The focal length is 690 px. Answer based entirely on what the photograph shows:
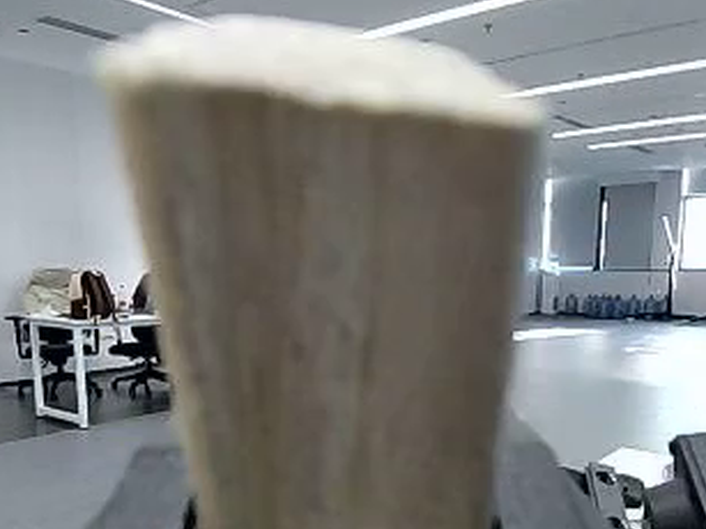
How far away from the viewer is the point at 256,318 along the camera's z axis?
5.3 cm

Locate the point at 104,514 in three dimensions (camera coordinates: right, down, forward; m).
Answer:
(-0.024, 0.023, 0.064)

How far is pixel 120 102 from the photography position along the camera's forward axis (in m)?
0.05

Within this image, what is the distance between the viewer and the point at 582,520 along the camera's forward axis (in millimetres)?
60

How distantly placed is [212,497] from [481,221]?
0.103 ft

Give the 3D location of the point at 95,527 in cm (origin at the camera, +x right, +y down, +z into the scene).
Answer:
(-2.4, 2.4, 6.3)

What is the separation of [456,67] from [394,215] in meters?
0.01

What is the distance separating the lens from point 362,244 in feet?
0.17

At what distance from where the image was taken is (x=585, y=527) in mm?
59

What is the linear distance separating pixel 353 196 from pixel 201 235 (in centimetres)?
1.1

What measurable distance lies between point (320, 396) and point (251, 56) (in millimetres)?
25

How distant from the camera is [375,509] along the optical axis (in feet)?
0.18

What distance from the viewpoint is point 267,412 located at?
0.05 metres

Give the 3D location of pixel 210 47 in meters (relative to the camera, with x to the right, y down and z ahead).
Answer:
(-0.010, -0.015, 0.053)

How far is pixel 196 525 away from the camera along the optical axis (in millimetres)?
61

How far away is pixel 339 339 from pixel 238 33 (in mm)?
24

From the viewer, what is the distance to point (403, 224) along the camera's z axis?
51mm
